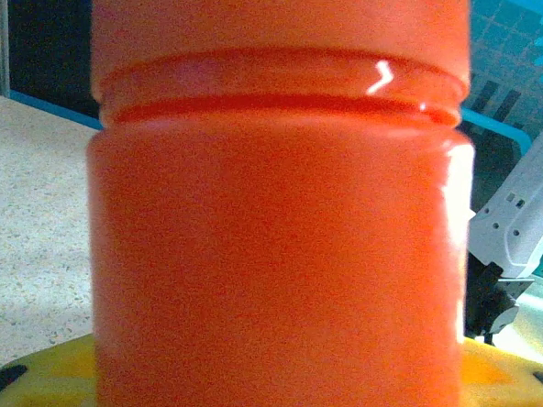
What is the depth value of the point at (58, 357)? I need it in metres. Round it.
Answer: 0.07 m
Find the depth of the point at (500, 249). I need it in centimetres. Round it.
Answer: 34 cm
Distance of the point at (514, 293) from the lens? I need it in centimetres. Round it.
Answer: 36 cm
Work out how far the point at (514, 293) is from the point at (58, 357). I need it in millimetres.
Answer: 415 mm
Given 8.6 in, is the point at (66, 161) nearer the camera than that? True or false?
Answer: false
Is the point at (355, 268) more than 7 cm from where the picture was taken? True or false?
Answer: false
